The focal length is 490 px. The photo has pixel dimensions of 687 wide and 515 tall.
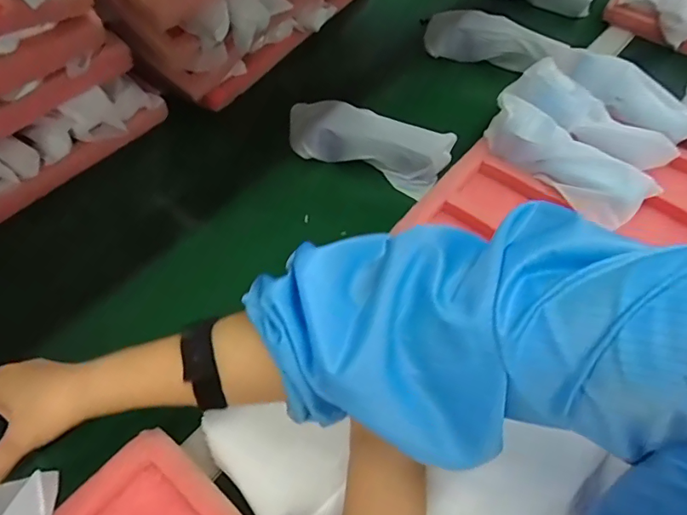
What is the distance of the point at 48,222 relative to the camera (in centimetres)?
65.3

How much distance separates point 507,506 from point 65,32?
0.586 m

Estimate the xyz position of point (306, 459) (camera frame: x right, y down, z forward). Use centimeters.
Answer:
(-3.1, 16.3, 39.6)

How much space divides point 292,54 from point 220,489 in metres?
0.658

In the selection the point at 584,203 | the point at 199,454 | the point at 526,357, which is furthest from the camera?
the point at 584,203

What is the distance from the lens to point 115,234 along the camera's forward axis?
2.287 feet

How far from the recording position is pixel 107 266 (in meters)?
0.705

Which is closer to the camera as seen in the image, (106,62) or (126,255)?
(106,62)

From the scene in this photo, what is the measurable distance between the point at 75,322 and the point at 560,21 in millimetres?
946

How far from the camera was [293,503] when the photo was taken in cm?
37.5

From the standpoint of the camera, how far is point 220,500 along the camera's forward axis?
0.367m

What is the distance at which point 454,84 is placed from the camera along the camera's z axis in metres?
0.807

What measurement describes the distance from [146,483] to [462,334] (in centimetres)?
27.6

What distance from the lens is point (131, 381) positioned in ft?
1.148

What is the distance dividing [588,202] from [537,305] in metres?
0.334

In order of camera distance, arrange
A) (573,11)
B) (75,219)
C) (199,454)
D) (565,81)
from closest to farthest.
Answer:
(199,454) → (565,81) → (75,219) → (573,11)

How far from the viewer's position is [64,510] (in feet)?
1.143

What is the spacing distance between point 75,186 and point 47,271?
12.9 centimetres

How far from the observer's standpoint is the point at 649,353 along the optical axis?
0.744 feet

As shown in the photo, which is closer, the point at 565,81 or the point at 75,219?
the point at 565,81

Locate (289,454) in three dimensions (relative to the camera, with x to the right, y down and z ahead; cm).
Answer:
(-4.5, 16.1, 39.7)

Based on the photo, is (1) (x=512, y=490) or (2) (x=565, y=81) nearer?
(1) (x=512, y=490)

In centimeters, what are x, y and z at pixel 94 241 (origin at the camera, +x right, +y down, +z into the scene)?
(-36.5, -2.4, 69.0)
